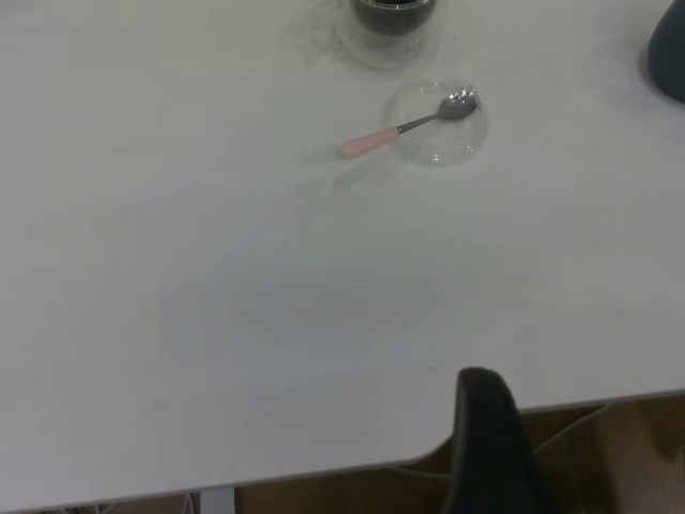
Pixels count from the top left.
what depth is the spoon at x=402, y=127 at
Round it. 0.56 m
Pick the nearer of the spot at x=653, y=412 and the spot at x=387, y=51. The spot at x=387, y=51
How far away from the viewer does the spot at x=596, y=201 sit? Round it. 0.53 m
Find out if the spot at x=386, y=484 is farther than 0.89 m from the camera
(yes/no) Yes
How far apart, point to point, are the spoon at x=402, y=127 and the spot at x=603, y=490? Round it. 1.02 m
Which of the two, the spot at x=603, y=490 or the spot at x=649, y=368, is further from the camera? The spot at x=603, y=490
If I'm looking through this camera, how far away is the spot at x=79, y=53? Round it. 0.60 m
